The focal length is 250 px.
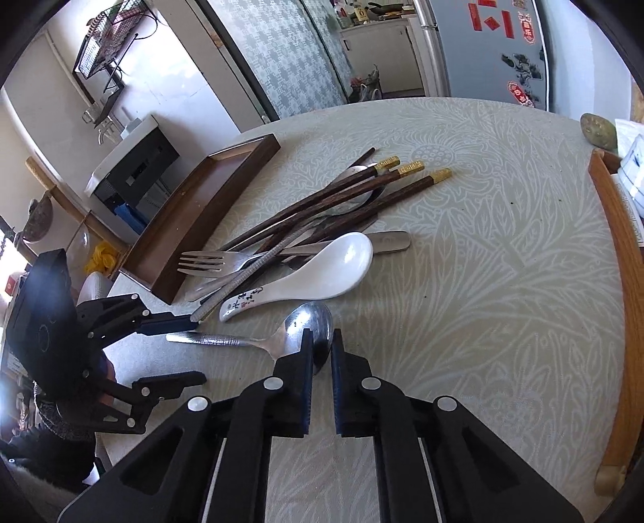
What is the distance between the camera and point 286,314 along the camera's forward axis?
0.170 metres

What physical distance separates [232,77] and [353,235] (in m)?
0.872

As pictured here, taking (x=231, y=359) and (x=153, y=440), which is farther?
(x=231, y=359)

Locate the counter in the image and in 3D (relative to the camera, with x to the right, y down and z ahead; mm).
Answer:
(483, 282), at (99, 6, 127)

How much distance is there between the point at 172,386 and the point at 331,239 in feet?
0.545

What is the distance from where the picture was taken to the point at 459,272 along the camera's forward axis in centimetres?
13.7

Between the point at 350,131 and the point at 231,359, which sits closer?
the point at 231,359

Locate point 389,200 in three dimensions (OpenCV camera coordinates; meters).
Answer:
(0.054, -0.056, 0.184)

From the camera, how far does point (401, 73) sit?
4.724 feet

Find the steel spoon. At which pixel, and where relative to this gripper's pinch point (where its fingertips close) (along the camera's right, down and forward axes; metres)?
(310,326), offset (-0.007, -0.007, 0.000)

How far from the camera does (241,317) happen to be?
0.604 ft

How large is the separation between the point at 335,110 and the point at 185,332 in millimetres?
412

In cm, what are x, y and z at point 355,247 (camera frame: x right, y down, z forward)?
(2.1, -1.5, 15.1)

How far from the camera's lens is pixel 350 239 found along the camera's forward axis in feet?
0.513

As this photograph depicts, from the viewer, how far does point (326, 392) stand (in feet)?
0.423

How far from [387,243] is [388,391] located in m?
0.109

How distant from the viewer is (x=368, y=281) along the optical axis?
0.525 feet

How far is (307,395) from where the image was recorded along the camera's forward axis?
79 millimetres

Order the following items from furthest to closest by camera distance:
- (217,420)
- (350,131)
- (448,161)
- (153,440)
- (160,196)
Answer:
(160,196) > (350,131) > (448,161) > (217,420) > (153,440)
